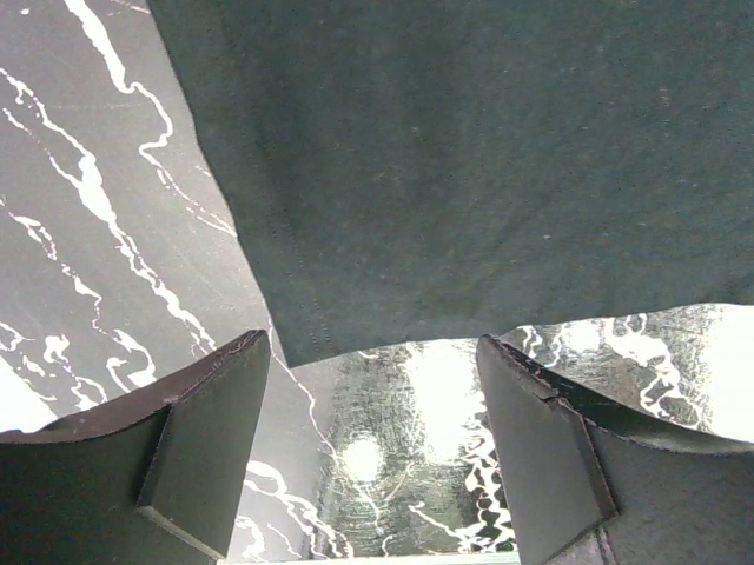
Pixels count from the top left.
Q: Quick sanity check: is the black cloth at pixel (438, 170) closer than 3 centimeters to the end effector tips? Write 1 for yes and 0 for no.
A: 0
